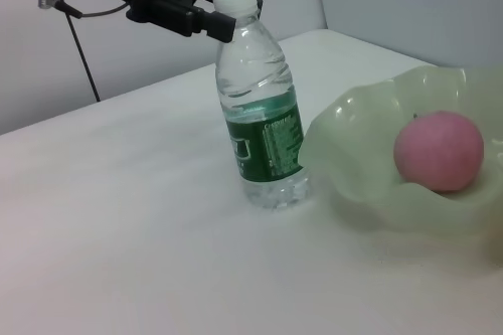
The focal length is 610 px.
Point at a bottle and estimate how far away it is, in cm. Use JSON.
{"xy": [256, 88], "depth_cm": 45.6}
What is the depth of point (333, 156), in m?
0.487
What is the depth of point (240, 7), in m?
0.443
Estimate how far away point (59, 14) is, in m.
0.826
